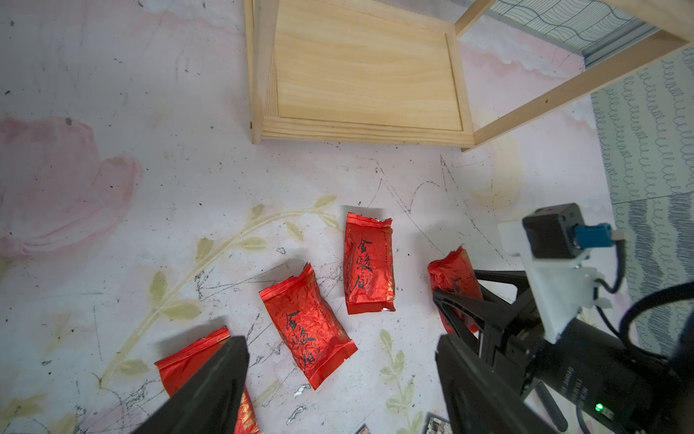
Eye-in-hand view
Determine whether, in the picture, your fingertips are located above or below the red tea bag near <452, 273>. below
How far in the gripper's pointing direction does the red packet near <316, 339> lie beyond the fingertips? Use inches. 3.5 in
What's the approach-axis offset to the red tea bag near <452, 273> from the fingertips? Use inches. 5.9 in
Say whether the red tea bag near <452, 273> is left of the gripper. no
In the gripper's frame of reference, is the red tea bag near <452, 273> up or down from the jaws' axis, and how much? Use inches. down by 3.6 in
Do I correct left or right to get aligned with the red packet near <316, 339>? left
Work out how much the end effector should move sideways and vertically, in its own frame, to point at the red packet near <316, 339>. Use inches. left by 0.9 in, then down by 4.5 in
